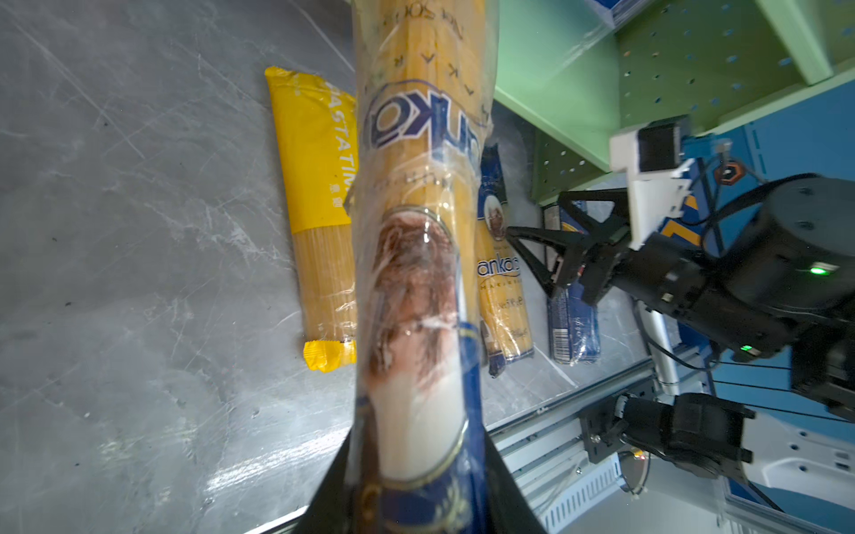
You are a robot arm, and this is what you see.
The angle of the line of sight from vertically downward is 31°.
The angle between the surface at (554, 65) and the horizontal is 1°.
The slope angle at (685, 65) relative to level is 90°.
